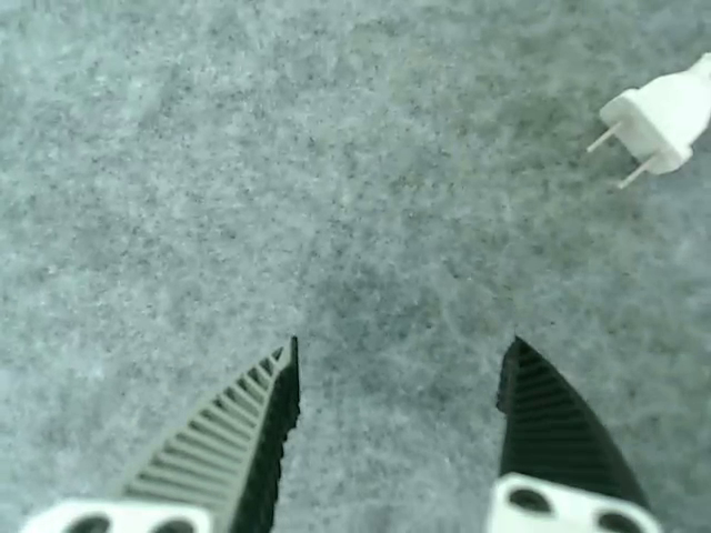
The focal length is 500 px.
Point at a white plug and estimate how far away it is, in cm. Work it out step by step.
Location: (658, 119)
Edges: (642, 88), (679, 166)
Size in the image = sqrt((679 - 642)**2 + (166 - 88)**2) = 86 px
Real size ~ 2.3 cm
Depth = focal length * real size / size in the image = 500 * 2.3 / 86 = 13.4 cm
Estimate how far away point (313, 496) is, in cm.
14.4
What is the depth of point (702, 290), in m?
0.141
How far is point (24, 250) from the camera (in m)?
0.144
